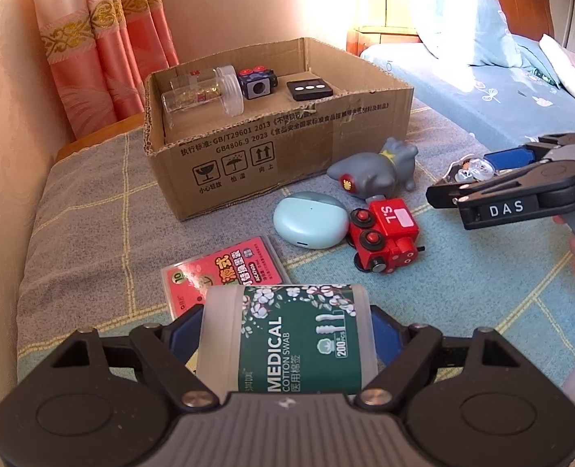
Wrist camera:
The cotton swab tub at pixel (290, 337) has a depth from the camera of 5.2 inches.
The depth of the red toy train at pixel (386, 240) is 8.2 inches.
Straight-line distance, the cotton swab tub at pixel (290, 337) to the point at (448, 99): 32.5 inches.
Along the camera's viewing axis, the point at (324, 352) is 4.9 inches out.
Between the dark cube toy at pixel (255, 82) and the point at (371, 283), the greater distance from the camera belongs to the dark cube toy at pixel (255, 82).
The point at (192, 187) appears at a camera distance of 9.4 inches.
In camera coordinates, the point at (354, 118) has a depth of 10.1 inches.
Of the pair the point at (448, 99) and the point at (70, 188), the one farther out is the point at (448, 99).
